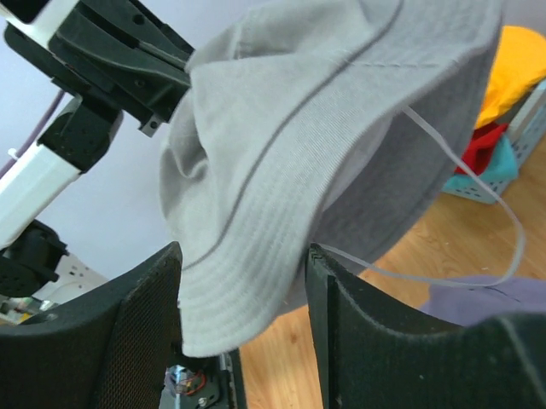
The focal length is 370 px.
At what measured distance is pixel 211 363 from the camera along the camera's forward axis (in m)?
0.68

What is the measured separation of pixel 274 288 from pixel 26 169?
0.37m

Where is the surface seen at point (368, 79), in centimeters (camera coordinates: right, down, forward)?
(3.7, -4.9, 14.5)

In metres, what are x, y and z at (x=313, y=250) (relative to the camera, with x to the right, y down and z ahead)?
(0.014, 0.017, 0.132)

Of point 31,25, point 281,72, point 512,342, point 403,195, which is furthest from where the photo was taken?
point 31,25

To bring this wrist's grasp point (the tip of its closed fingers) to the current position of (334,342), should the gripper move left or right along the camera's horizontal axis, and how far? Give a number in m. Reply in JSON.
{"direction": "right", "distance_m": 0.027}

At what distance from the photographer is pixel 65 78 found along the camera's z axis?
0.34 metres

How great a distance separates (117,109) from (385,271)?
411mm

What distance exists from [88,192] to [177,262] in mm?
768

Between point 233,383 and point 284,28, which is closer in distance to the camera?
point 284,28

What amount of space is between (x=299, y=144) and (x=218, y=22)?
62.4cm

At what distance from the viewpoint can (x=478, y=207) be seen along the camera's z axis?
531 mm

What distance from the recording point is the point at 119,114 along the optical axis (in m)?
0.38

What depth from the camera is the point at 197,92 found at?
193mm

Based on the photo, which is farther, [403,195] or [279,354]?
[279,354]

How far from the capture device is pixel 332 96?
5.78 inches

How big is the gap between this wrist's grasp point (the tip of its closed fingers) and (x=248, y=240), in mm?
13

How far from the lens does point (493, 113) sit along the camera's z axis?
520 mm

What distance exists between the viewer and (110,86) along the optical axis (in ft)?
0.88

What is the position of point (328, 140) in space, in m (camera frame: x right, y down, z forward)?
(0.021, -0.024, 0.139)

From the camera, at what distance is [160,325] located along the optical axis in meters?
0.11

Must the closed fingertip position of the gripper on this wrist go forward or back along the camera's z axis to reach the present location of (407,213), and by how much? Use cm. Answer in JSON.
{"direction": "forward", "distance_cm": 4.0}

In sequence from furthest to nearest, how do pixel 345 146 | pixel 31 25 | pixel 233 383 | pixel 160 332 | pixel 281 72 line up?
pixel 233 383, pixel 31 25, pixel 281 72, pixel 345 146, pixel 160 332

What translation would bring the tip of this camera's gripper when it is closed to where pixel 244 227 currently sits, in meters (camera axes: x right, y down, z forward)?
(-0.001, -0.008, 0.013)

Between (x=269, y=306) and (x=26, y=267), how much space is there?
43.7 cm

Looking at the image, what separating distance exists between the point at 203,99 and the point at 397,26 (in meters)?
0.10

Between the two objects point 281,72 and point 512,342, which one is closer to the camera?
point 512,342
